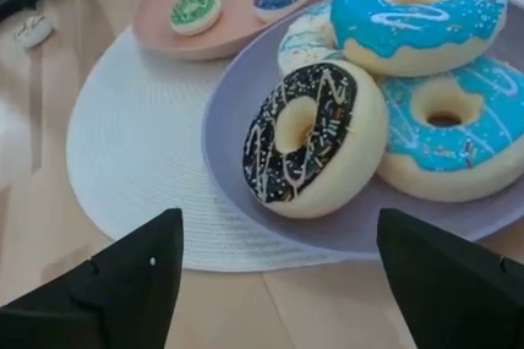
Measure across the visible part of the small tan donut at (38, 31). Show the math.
True size ≈ 4.5 cm
Opposite edges: (20, 45), (47, 19)
Size in pixels = √((47 − 20)² + (45 − 19)²) = 37 px
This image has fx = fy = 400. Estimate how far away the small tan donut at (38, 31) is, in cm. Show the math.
Depth = focal length × true size / size in pixels = 400 × 4.5 / 37 = 48.6 cm
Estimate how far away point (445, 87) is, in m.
0.19
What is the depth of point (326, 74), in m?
0.19
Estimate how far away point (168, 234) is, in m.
0.09
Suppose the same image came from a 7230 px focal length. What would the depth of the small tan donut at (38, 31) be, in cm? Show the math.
Depth = focal length × true size / size in pixels = 7230 × 4.5 / 37 = 879.3 cm
